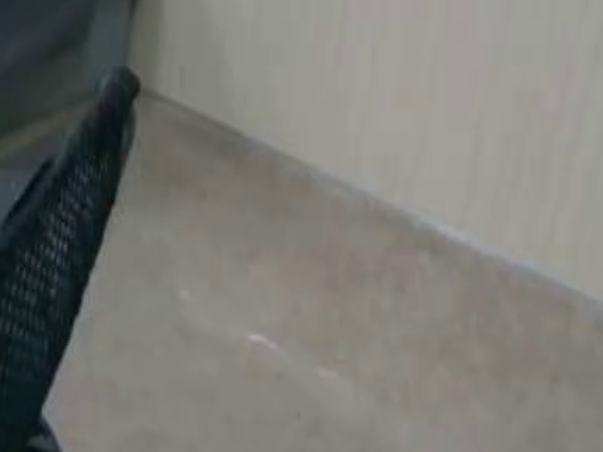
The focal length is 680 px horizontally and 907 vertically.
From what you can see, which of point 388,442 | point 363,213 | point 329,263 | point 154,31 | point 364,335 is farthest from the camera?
point 154,31

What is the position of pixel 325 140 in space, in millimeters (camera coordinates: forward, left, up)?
(1162, -42, 110)

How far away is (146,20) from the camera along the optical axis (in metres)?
1.250

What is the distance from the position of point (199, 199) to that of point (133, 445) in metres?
0.416

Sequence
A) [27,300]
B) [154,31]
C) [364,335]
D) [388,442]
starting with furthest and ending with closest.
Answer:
[154,31], [364,335], [388,442], [27,300]

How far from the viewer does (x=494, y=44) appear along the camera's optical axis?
1.009m

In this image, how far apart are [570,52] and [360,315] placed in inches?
17.03

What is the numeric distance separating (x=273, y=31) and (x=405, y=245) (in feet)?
1.163

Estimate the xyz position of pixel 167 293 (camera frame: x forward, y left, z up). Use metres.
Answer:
(0.840, 0.156, -0.057)

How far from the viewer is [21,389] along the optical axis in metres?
0.090

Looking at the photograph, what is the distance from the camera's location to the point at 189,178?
42.16 inches

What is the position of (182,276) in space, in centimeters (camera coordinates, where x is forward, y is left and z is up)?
(87.3, 14.4, -4.4)

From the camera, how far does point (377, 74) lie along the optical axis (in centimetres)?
109.8

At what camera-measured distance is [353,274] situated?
0.960m

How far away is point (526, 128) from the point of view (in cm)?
101.8

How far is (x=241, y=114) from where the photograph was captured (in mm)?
1215

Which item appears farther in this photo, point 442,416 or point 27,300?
point 442,416

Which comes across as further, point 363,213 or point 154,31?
point 154,31

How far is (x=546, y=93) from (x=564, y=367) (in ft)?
1.018

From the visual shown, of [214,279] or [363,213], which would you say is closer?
[214,279]

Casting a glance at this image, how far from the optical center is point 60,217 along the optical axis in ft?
0.311

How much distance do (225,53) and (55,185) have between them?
1.132m

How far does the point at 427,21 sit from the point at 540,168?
0.246 meters
